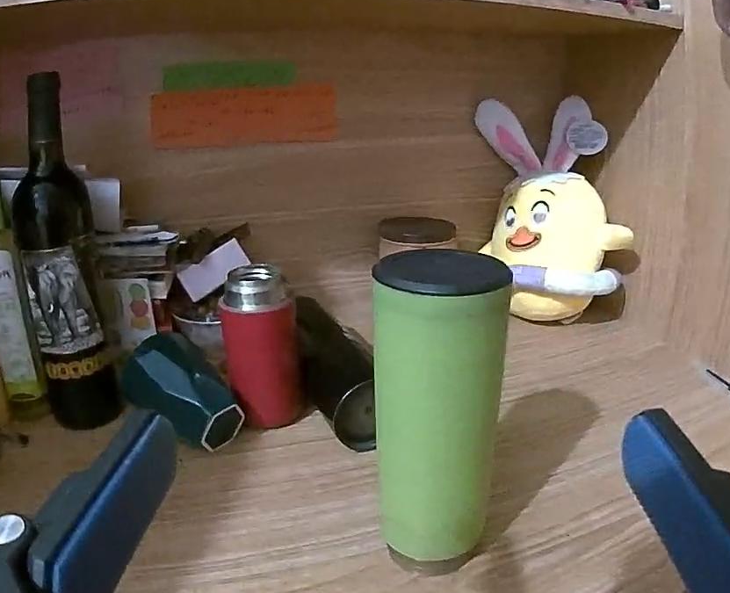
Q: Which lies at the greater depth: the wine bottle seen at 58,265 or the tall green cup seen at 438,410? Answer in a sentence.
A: Of the wine bottle seen at 58,265 and the tall green cup seen at 438,410, the camera is farther from the wine bottle.
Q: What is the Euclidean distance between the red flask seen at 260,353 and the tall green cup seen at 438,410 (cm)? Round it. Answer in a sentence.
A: Between the red flask seen at 260,353 and the tall green cup seen at 438,410, the distance is 20 centimeters.
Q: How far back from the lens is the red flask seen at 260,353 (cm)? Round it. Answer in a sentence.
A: Measured from the camera, the red flask seen at 260,353 is 41 centimeters away.
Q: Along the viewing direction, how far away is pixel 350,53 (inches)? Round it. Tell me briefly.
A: The range from the camera to pixel 350,53 is 23 inches.
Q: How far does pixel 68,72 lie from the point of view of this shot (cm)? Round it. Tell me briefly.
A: The camera is separated from pixel 68,72 by 49 centimeters.
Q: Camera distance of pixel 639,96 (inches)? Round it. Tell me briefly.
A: From the lens, pixel 639,96 is about 21 inches away.
